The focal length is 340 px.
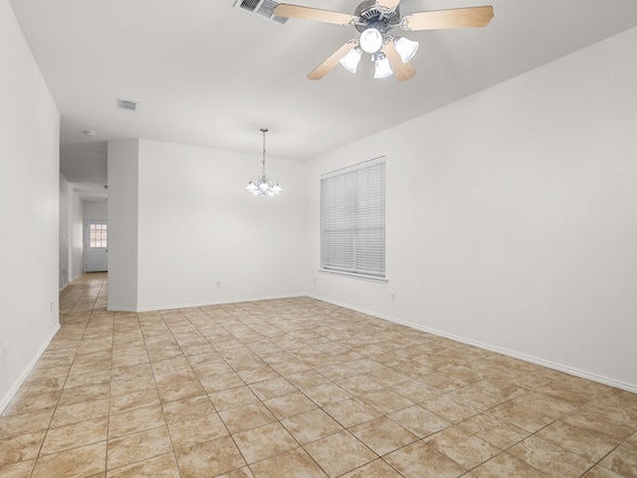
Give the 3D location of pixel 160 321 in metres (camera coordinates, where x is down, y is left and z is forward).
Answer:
(1.20, 2.28, 4.99)

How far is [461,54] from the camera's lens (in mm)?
3044

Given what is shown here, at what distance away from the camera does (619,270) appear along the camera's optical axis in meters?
2.72

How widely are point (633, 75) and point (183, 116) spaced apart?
484 cm

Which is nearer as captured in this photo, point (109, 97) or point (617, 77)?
point (617, 77)

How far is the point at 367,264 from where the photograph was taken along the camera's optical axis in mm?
5615

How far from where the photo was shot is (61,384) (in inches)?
114

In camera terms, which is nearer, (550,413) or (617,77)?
(550,413)

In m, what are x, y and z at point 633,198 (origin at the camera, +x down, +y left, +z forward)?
(-0.32, -2.53, 2.65)

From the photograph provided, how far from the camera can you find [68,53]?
124 inches

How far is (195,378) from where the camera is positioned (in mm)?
2975

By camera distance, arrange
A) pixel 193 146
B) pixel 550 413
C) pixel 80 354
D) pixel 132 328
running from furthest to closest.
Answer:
pixel 193 146, pixel 132 328, pixel 80 354, pixel 550 413

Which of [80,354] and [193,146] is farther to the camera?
[193,146]

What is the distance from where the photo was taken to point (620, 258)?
2716 mm

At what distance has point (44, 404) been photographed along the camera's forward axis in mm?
2526

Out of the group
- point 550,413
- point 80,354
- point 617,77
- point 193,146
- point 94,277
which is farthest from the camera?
point 94,277

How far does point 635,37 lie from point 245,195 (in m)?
5.64

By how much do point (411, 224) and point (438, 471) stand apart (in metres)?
3.32

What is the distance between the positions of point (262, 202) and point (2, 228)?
4.54 metres

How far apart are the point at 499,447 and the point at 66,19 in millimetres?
4237

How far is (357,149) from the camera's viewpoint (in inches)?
228

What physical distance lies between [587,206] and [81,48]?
15.3ft

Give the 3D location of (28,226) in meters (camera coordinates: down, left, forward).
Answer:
(-0.11, 2.60, 3.13)
